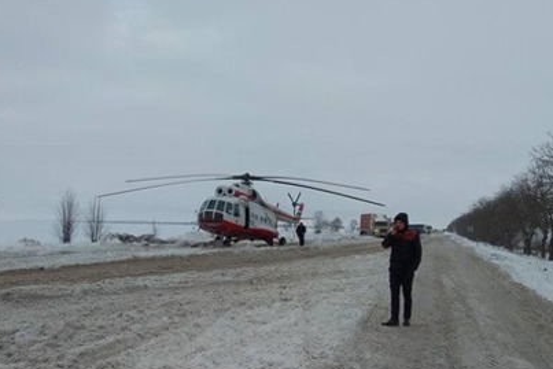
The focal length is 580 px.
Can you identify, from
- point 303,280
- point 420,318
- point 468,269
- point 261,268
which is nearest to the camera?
point 420,318

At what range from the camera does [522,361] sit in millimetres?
7619

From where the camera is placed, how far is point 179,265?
18.8 metres

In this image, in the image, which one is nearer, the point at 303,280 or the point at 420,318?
the point at 420,318

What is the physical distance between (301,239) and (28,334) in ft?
110

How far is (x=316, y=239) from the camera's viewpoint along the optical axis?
59.1m

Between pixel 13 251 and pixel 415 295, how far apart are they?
1815cm

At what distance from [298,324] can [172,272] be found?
26.5 feet

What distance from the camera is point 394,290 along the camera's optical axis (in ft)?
32.0

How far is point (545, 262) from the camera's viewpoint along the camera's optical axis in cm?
4331

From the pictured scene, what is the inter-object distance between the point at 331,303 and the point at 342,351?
3.85 meters

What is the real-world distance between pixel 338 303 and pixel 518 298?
622 centimetres

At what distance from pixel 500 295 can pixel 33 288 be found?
11.2m

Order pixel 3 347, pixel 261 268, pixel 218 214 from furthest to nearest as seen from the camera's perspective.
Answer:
pixel 218 214 > pixel 261 268 > pixel 3 347

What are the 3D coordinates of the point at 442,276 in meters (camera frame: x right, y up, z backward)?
(5.49, -3.04, -19.09)

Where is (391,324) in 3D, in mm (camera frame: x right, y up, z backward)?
(1906, -2316, -9548)

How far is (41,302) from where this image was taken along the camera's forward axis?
10162mm

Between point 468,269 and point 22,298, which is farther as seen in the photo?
point 468,269

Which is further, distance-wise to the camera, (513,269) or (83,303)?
(513,269)

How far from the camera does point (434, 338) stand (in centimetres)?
883

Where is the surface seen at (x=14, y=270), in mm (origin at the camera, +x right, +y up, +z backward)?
(-7202, -2387, -16119)

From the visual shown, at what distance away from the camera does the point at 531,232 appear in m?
69.1

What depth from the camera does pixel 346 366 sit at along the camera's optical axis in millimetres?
6627
